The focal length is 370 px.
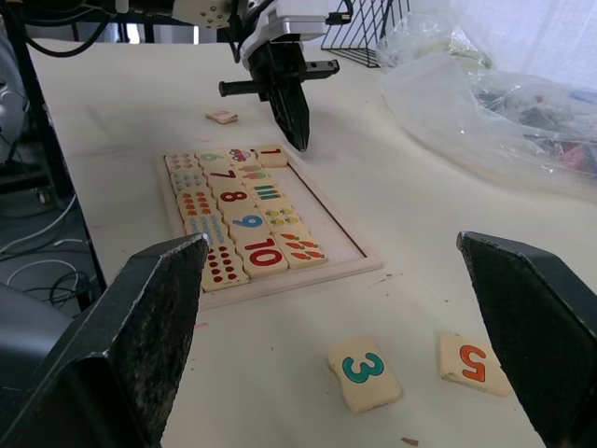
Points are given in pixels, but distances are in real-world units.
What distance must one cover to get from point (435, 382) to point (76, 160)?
339 millimetres

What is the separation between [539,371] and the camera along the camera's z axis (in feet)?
0.228

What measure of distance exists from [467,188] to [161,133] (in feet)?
1.071

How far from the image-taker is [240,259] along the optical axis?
0.238 meters

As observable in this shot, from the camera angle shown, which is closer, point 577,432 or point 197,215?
point 577,432

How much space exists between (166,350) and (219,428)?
105mm

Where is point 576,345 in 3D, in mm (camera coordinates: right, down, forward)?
(47, 21, 61)

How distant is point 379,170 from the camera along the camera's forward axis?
37.9 cm

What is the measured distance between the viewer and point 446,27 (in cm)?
65.0

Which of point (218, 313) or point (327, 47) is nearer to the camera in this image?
point (218, 313)

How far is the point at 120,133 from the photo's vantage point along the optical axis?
38.6 centimetres

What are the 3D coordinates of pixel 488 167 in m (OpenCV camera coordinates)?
(0.209, -0.061, 0.402)

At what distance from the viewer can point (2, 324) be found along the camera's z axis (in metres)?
0.349

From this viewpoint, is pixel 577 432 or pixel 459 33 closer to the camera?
pixel 577 432

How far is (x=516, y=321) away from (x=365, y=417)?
11.5cm

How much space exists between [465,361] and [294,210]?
0.523 feet

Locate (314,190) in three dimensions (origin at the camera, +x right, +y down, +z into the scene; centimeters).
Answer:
(1.4, -2.9, 32.9)

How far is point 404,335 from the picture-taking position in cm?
20.8

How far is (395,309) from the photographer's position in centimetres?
22.5

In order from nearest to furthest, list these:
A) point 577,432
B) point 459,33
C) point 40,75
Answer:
point 577,432, point 40,75, point 459,33

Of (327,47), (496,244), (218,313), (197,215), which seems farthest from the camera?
(327,47)

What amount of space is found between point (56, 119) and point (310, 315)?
1.229 feet

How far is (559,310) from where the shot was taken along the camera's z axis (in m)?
0.064
